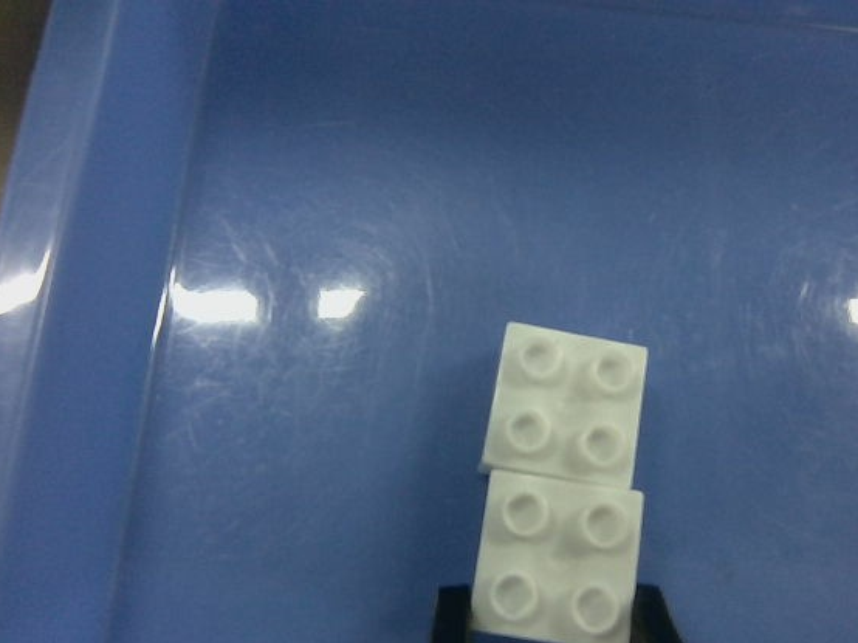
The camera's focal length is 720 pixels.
the tray located at column 89, row 340 camera distance:
15.2 centimeters.
